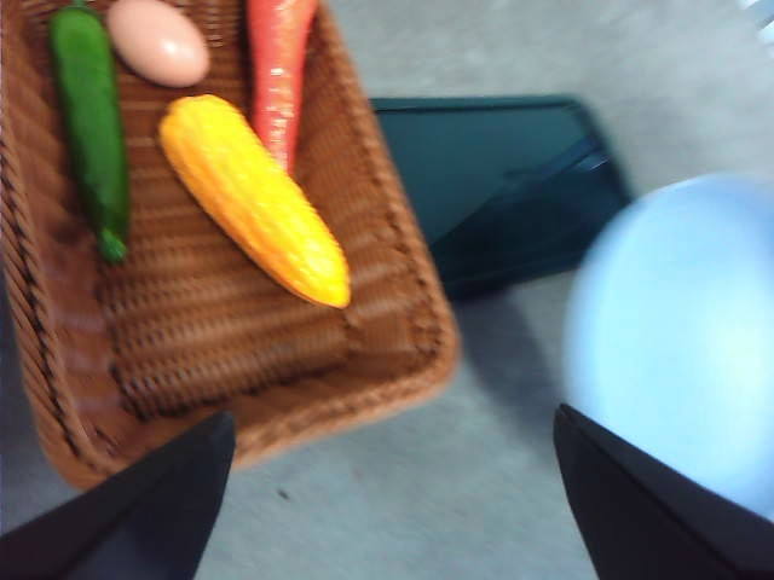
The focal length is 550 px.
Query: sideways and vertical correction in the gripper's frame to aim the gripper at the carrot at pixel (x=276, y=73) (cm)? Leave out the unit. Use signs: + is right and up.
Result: (-7.3, 7.8)
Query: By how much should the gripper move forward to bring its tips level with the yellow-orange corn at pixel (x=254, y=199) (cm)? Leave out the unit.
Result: 18.5
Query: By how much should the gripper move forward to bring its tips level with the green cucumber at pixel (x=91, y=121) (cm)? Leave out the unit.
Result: 19.5
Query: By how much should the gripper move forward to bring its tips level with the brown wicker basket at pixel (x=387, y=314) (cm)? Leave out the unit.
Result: 19.3
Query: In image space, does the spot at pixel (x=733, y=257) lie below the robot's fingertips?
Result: no
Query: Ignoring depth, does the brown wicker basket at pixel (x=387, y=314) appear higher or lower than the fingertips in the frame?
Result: higher
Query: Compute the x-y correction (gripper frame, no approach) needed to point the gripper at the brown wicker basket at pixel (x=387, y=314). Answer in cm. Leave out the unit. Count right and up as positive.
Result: (-0.6, -5.5)
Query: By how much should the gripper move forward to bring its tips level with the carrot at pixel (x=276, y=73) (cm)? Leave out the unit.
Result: 25.3
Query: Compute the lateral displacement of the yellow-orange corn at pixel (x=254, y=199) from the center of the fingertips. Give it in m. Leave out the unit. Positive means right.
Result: -0.076
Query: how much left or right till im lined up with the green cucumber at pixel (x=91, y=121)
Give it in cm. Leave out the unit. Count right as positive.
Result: -16.0
